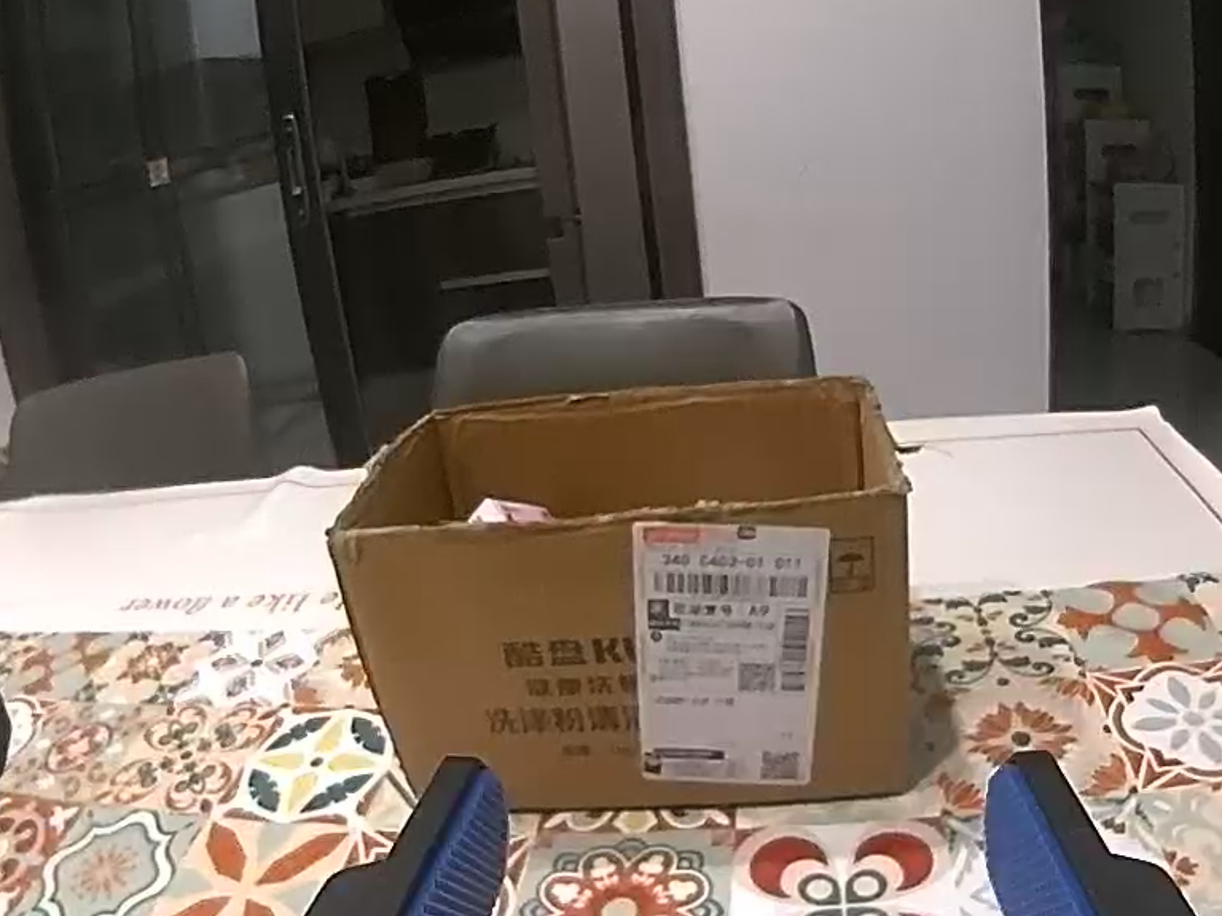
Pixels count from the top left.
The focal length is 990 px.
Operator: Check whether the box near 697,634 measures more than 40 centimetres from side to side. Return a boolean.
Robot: false
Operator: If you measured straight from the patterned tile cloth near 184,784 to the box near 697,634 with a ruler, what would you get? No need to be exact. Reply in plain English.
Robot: The direct distance between the patterned tile cloth near 184,784 and the box near 697,634 works out to 32 centimetres.
